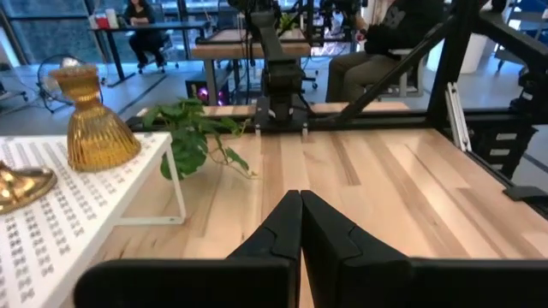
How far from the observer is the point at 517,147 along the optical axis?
2.217ft

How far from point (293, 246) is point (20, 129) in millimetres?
3720

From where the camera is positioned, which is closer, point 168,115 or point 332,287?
point 332,287

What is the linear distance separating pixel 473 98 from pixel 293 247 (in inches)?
134.00

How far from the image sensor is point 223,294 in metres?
0.036

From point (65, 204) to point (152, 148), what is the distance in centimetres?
10.5

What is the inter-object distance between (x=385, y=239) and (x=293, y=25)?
1950 millimetres

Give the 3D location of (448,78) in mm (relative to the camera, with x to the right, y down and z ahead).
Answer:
(374, -171, 596)

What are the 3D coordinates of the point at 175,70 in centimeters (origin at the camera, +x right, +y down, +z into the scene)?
(-168.9, -146.4, 466.6)

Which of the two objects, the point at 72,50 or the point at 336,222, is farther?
the point at 72,50

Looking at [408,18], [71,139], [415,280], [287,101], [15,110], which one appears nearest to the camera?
[415,280]

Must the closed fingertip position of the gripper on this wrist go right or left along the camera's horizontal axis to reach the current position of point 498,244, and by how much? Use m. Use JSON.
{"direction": "right", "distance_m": 0.282}

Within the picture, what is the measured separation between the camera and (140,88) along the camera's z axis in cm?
382.5

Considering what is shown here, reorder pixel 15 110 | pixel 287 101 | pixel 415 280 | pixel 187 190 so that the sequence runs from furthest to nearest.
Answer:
pixel 15 110 → pixel 287 101 → pixel 187 190 → pixel 415 280

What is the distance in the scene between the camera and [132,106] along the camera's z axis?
321.4 cm

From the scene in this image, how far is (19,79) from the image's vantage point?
3759 millimetres

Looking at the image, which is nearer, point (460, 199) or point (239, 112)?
point (460, 199)

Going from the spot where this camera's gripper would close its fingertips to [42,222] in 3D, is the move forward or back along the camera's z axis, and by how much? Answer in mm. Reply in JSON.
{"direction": "forward", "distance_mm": 106}

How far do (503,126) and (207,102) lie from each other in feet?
7.318

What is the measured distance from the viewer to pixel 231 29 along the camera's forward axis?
2.549 metres

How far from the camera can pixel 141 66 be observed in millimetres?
4314

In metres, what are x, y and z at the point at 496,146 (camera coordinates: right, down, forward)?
(0.544, -0.026, 0.677)

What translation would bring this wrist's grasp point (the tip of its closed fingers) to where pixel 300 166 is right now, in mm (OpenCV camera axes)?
(38, -1, 430)

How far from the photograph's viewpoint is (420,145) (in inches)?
23.70

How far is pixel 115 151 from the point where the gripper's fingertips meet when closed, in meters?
0.248

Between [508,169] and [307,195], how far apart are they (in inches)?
32.88

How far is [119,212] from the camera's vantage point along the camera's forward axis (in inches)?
9.27
